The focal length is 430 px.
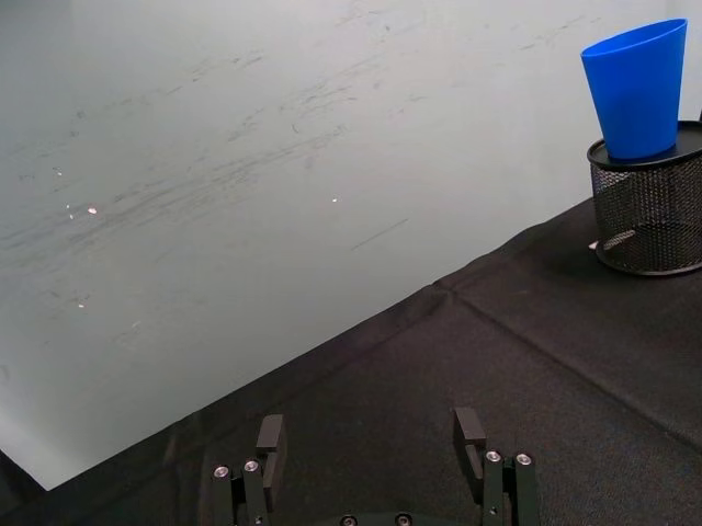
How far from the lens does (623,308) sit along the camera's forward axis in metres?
0.325

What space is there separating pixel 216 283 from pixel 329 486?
18.06 inches

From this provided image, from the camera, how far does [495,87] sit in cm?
74.9

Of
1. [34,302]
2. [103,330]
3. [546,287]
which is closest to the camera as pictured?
[546,287]

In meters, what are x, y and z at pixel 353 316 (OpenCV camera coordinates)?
(0.002, 0.109, 0.788)

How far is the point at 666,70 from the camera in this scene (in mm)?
285

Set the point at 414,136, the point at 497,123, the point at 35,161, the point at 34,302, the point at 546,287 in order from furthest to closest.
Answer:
1. the point at 497,123
2. the point at 414,136
3. the point at 34,302
4. the point at 35,161
5. the point at 546,287

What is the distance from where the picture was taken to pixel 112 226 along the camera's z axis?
23.98 inches

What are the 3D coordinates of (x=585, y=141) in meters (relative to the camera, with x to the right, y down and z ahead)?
(0.463, -0.228, 0.855)

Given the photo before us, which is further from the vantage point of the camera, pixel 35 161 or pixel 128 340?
pixel 128 340

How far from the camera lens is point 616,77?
0.968ft

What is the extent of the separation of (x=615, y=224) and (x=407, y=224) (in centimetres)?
43.4

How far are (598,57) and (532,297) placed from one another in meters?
0.191

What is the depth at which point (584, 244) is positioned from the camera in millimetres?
412

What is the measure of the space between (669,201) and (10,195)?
0.720 meters

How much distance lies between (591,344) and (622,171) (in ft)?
0.434

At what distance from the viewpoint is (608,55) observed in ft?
0.954

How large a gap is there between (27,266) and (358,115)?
0.521m

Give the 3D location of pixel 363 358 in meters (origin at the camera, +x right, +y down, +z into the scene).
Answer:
(0.010, 0.093, 0.390)

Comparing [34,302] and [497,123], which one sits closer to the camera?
[34,302]

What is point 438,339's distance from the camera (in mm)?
374

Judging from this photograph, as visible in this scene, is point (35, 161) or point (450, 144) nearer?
point (35, 161)

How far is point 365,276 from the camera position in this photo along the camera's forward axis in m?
0.772
